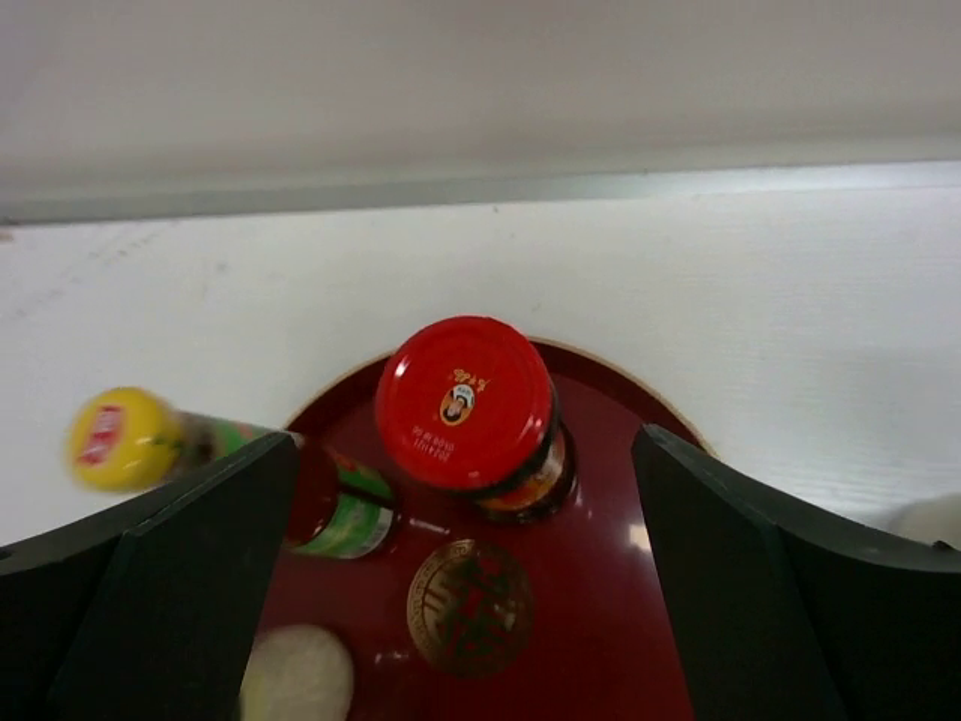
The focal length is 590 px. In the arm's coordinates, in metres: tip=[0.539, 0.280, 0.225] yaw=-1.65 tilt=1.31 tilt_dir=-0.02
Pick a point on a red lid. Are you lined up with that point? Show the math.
Red lid: at (466, 391)
Going straight down, the gripper lands at: (557, 545)
Offset right in the picture ≈ -0.014 m
Offset up in the picture ≈ 0.037 m
Picture right, in the arm's axes = (cos(yaw), sin(yaw)) = (cos(-1.65), sin(-1.65)) = (-0.079, -0.997)
Picture up, in the arm's axes = (-sin(yaw), cos(yaw)) = (0.997, -0.079)
Move = offset right * picture right + offset up * picture up = -0.014 * (-0.079, -0.997) + 0.037 * (0.997, -0.079) = (0.038, 0.011) m
New position = tip + move = (0.539, 0.280) + (0.038, 0.011) = (0.577, 0.291) m
Distance to move = sqrt(0.038^2 + 0.011^2) = 0.040 m
Lined up (within 0.02 m)? 0.040 >= 0.02, so no
